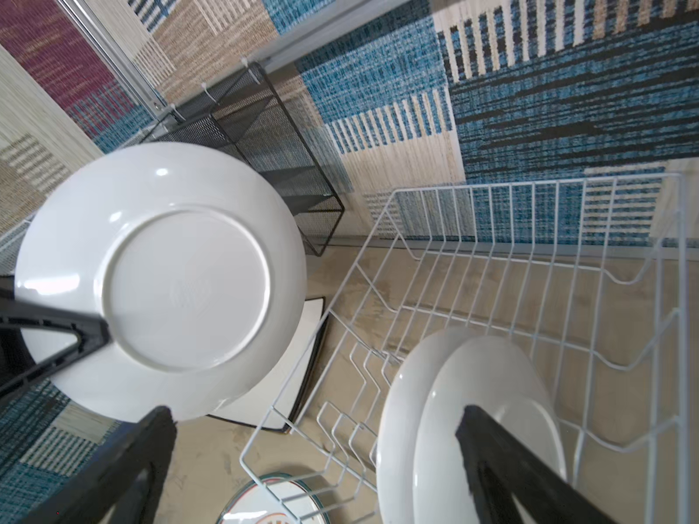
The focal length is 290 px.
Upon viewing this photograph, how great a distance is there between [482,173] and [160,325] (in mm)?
467

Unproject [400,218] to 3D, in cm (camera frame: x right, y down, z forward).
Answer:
(9.9, -8.3, 61.3)

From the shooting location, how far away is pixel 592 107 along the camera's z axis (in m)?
0.363

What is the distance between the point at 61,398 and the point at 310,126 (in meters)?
0.737

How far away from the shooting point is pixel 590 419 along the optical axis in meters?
0.335

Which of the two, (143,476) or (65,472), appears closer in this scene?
(143,476)

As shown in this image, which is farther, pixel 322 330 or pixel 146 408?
pixel 322 330

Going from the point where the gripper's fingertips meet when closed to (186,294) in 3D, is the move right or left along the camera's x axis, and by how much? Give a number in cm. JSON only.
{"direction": "left", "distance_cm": 10.2}

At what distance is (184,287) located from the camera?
19.2 centimetres

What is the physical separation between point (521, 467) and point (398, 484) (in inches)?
7.10

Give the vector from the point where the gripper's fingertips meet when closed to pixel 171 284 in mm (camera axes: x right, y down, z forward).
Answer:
(-109, -35, 94)

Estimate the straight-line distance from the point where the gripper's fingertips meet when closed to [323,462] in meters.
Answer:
0.375

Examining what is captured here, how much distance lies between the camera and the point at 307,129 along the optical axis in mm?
555

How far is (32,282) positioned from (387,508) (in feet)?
0.898

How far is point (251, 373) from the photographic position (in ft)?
0.768

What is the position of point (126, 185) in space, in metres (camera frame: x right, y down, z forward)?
(-0.142, -0.046, 0.173)

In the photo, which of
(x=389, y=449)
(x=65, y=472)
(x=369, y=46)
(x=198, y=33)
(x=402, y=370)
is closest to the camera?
(x=389, y=449)

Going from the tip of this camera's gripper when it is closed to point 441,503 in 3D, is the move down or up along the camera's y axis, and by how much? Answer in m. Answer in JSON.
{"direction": "down", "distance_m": 0.100}

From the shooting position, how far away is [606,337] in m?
0.377

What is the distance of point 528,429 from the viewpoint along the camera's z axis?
9.91 inches

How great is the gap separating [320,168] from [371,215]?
0.508ft

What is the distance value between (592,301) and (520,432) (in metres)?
0.249

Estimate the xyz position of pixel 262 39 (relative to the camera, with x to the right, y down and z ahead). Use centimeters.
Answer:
(-13.9, -32.8, 44.8)

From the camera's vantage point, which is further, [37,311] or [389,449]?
[389,449]

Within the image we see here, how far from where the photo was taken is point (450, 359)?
244 millimetres

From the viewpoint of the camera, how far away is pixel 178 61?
54.2 centimetres

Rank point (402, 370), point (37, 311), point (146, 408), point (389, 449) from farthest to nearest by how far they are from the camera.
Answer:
point (402, 370) → point (389, 449) → point (146, 408) → point (37, 311)
